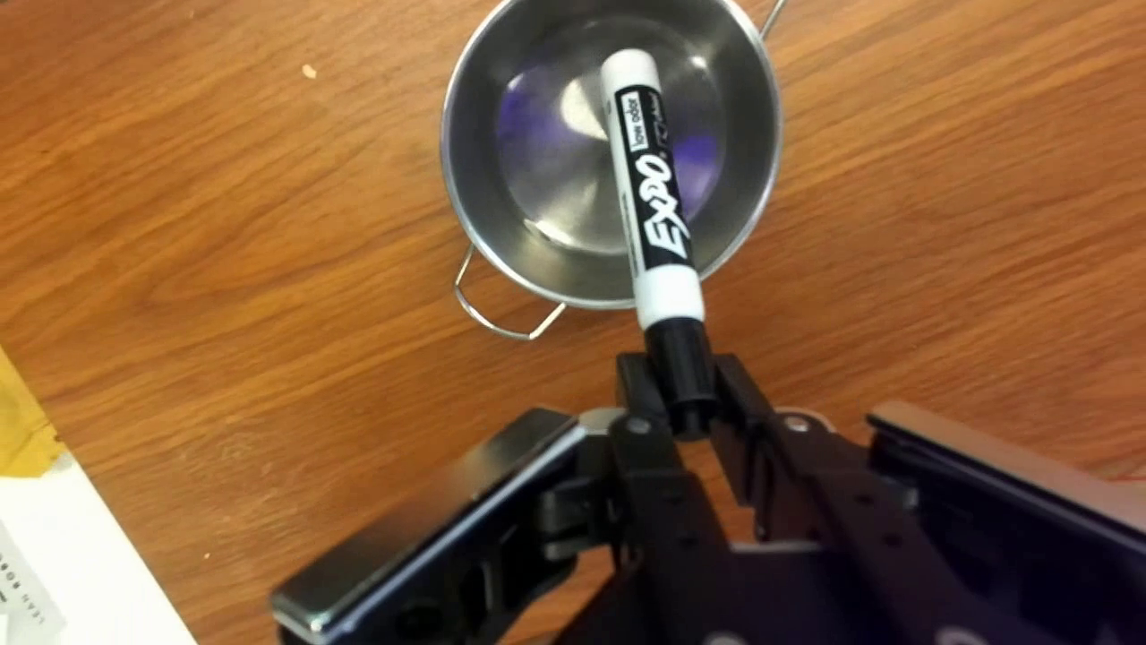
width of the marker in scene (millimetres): 16
